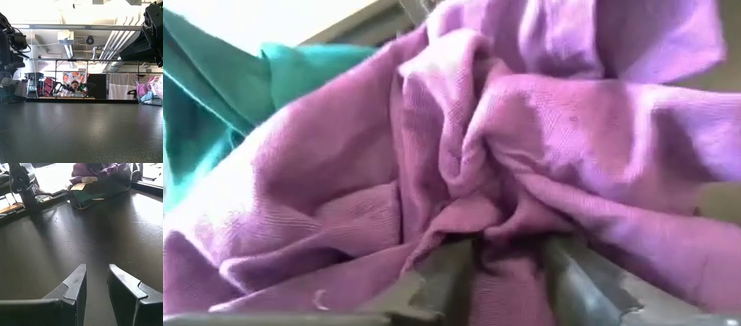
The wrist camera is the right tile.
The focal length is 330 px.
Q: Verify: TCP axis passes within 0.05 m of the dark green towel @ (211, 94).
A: no
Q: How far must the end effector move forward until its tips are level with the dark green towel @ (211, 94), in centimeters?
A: 2.3
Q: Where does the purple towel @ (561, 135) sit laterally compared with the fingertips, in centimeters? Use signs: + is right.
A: 1.1
